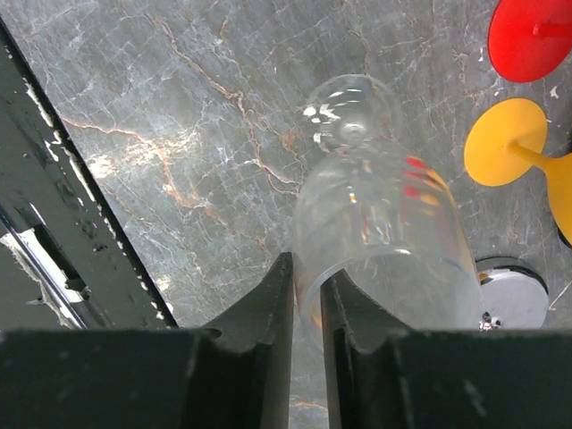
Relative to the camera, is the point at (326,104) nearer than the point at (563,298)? Yes
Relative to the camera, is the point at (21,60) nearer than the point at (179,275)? Yes
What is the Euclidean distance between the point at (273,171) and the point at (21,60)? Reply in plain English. Somewhere around 165mm.
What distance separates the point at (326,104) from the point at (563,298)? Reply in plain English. Roughly 359mm in a straight line.
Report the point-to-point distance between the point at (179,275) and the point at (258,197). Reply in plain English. About 93mm, straight-line.
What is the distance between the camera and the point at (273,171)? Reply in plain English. That's 287mm.
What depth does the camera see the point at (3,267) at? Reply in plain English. 287mm, roughly.
